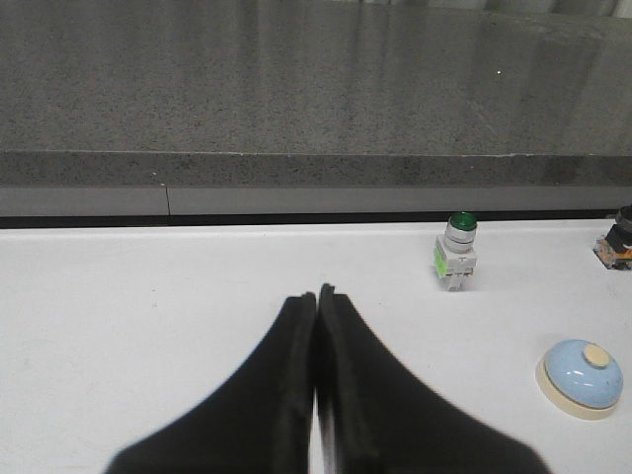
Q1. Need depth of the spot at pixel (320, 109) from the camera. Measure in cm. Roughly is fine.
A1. 59 cm or so.

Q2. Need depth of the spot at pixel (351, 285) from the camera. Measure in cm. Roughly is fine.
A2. 49 cm or so.

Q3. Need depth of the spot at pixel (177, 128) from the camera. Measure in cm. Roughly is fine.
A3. 52 cm or so.

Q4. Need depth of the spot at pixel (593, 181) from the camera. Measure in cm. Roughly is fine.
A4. 56 cm or so.

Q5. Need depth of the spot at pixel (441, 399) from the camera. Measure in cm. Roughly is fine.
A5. 7 cm or so.

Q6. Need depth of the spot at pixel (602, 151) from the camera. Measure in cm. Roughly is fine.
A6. 54 cm or so.

